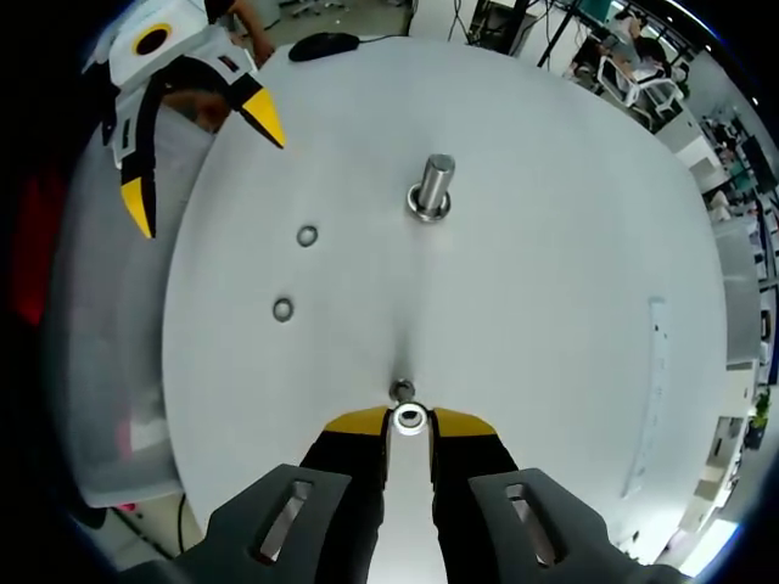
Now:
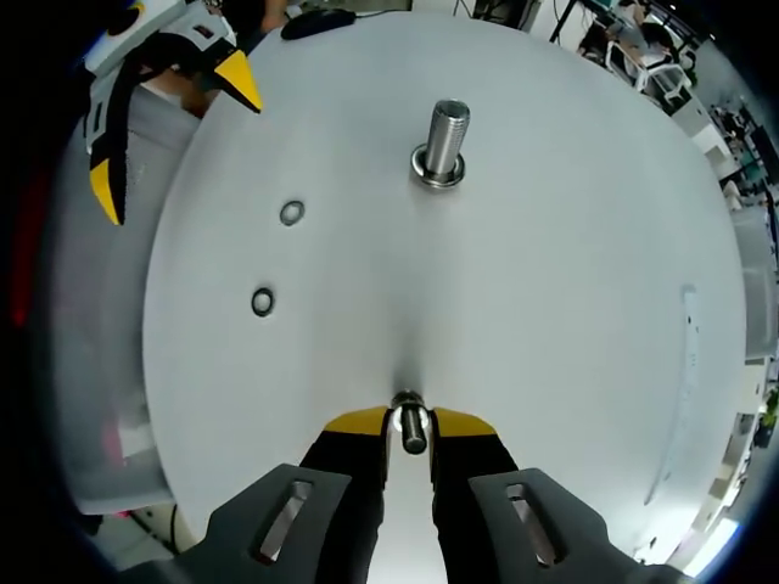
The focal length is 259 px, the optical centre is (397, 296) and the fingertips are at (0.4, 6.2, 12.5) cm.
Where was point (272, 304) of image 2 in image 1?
[291, 312]
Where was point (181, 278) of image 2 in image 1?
[202, 285]
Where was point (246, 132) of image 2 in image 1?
[260, 155]
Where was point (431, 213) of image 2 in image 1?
[422, 241]
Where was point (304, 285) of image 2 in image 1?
[318, 297]
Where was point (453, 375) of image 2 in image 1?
[442, 377]
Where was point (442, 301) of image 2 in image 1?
[432, 315]
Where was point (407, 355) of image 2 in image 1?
[403, 360]
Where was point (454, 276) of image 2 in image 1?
[441, 294]
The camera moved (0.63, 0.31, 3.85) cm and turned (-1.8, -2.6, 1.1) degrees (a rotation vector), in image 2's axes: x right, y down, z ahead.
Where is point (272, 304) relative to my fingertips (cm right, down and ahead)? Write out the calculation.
Same point in image 1: (291, 312)
Lens distortion: small
With the camera's turn undone = (291, 312) rotated by (1.8, 2.6, -1.1) degrees = (305, 306)
Parallax in x = 305 - 272 = 33 px
Pixels from centre = 305 - 397 = -92 px
Depth = (focal length * move right - pixels from centre * move ahead) / parallax = (259 * 0.63 - (-92) * 3.85) / 33 = (163.17 - (-354.2)) / 33 = 517.37 / 33 = 15.7 cm
Right of the camera ≈ -8.3 cm
Down from the camera ≈ 0.5 cm
From the fingertips = (right, down, depth) - fingertips = (-8.3, 0.5, 15.7) - (0.4, 6.2, 12.5) = (-8.7, -5.7, 3.2) cm
Between the fingers? no
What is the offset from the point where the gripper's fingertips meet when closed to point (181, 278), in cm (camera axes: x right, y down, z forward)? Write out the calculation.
Same point in image 1: (202, 285)
Lens distortion: too large to triangulate
Depth ≈ 15.5 cm
Right of the camera ≈ -17.5 cm
Down from the camera ≈ -1.5 cm
From the fingertips = (right, down, depth) - fingertips = (-17.5, -1.5, 15.5) - (0.4, 6.2, 12.5) = (-17.9, -7.7, 3.0) cm
Between the fingers? no
